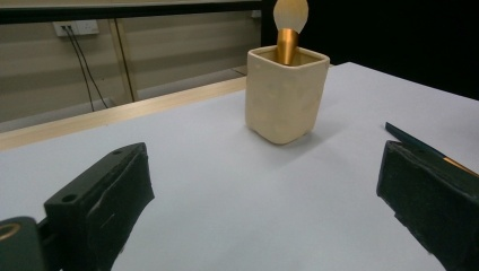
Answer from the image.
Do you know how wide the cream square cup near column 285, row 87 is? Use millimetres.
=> 94
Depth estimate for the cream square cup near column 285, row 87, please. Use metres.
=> 0.272
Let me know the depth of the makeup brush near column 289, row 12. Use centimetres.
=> 30.4
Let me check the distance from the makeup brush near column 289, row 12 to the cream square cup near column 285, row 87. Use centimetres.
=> 10.5
